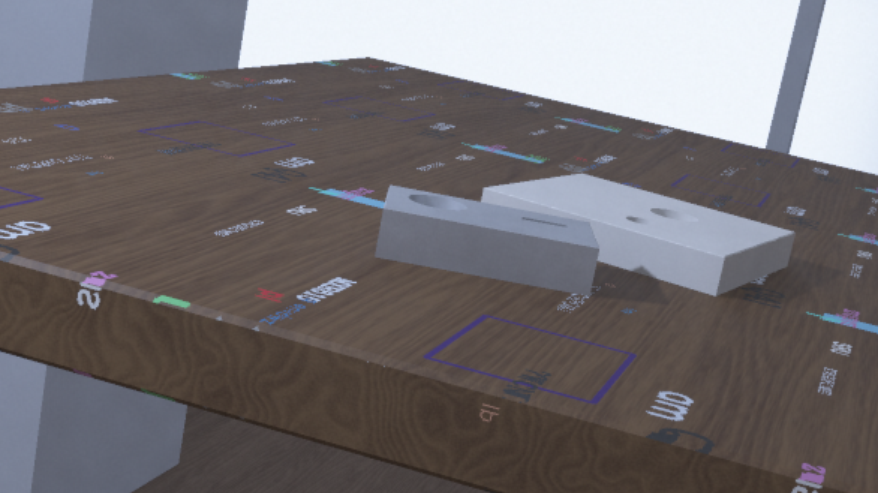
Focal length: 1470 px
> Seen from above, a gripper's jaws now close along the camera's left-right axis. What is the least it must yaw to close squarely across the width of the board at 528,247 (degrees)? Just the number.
89
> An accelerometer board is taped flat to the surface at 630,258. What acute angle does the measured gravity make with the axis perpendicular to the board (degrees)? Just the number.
90
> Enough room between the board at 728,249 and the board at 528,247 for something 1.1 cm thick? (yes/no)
Yes.
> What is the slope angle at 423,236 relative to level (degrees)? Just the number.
90
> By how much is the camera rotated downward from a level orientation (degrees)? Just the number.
13
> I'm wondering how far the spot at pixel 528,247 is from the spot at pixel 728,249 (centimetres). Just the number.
9.8
